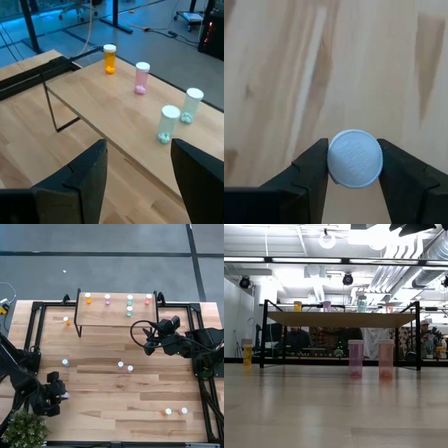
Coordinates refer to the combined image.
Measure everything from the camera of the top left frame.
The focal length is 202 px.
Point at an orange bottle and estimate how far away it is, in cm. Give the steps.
Pixel: (110, 59)
Edges: (109, 44), (109, 74)
Apparent span = 74 − 44 = 30 px
Actual span ≈ 6.6 cm
Depth = focal length × actual span ÷ apparent span = 202 × 6.6 ÷ 30 = 44.4 cm
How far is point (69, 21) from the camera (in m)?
3.408
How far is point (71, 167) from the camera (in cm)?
7.2
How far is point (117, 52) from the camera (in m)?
2.691
